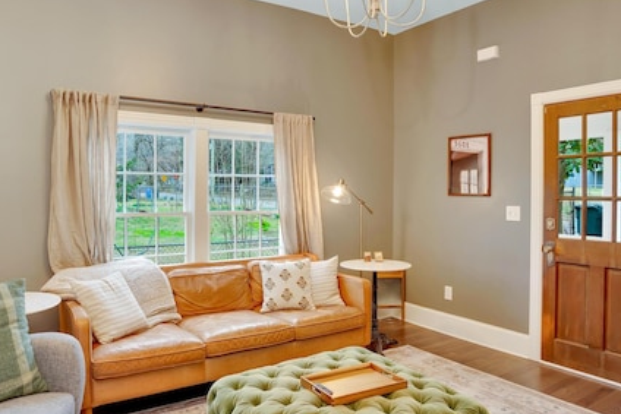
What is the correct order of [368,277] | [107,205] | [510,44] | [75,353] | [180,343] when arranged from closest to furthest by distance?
1. [75,353]
2. [180,343]
3. [107,205]
4. [510,44]
5. [368,277]

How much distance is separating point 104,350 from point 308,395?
1261 mm

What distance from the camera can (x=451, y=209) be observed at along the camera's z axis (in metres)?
4.45

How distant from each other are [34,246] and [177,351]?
132 centimetres

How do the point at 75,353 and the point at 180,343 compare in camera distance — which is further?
the point at 180,343

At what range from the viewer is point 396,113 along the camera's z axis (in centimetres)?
501

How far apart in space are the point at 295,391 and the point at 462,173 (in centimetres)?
286

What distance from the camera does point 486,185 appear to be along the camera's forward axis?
416 centimetres

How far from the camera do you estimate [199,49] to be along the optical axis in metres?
3.84

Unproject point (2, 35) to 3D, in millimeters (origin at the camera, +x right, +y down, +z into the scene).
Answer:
(-2029, -1127, 3080)

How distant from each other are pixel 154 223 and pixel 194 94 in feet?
3.57

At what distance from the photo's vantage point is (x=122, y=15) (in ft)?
11.5

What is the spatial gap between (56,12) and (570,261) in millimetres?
4145

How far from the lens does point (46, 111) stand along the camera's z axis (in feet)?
10.6

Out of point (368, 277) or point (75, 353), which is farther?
point (368, 277)

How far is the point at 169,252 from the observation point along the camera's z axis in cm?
382

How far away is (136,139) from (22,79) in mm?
848

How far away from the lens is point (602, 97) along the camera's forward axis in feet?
11.1

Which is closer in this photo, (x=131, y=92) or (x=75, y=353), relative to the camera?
(x=75, y=353)

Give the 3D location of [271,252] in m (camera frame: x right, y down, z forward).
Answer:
(-0.36, 0.43, 4.38)

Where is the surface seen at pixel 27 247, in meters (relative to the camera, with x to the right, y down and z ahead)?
(-1.93, 0.28, 3.17)

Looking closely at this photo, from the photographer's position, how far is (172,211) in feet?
12.6

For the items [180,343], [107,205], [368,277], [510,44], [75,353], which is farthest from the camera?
[368,277]
